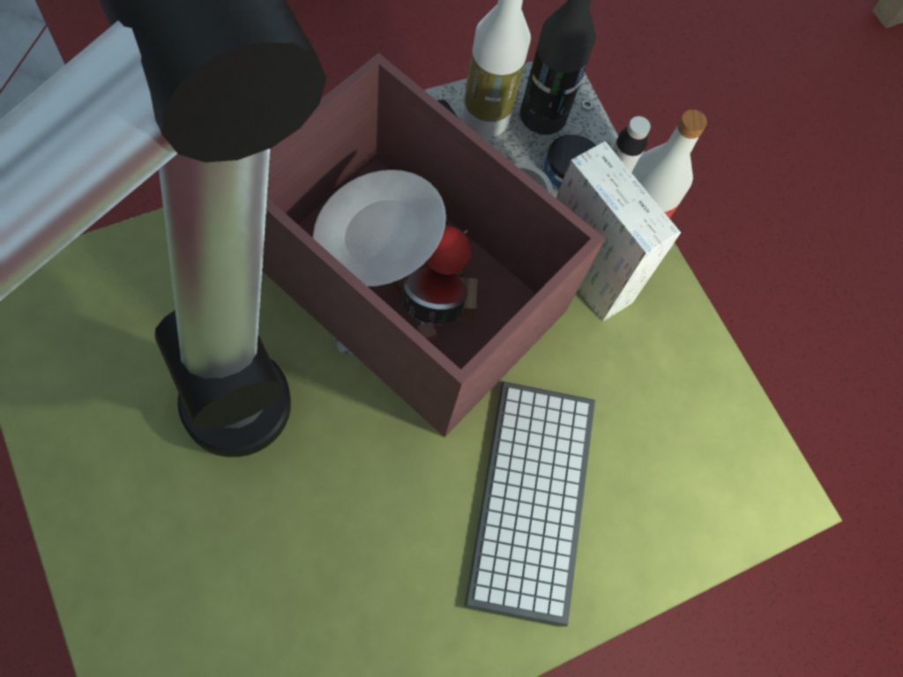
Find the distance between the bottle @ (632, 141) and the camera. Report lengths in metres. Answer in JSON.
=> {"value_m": 1.29}
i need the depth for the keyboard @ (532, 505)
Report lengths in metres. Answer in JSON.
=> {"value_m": 1.16}
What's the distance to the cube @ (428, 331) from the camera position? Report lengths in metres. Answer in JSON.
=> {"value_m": 1.23}
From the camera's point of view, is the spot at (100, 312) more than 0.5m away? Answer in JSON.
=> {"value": true}
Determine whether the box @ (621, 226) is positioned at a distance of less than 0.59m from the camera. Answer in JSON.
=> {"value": false}
